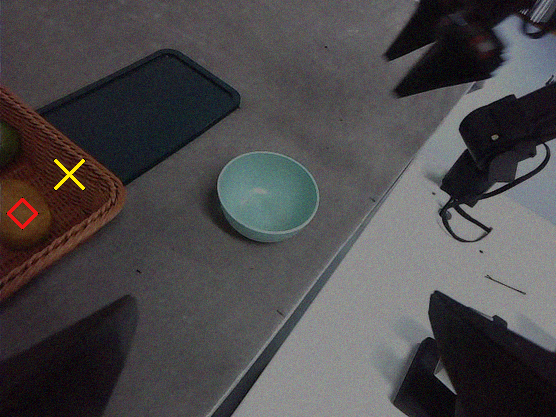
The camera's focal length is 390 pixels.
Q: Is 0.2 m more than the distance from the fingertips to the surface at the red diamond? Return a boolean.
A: false
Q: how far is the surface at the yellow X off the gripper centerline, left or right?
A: left by 0.235 m
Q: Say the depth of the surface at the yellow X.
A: 0.430 m
